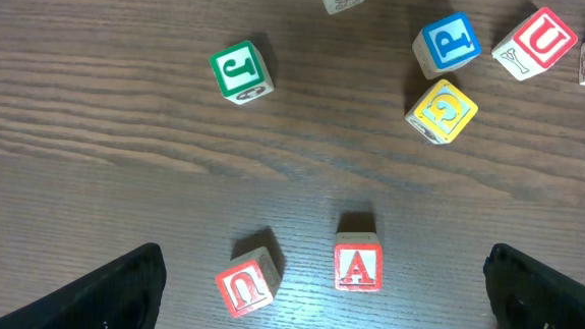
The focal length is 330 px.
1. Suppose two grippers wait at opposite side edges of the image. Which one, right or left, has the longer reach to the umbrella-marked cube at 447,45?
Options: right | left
left
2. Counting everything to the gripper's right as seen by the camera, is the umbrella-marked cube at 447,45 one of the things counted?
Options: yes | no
yes
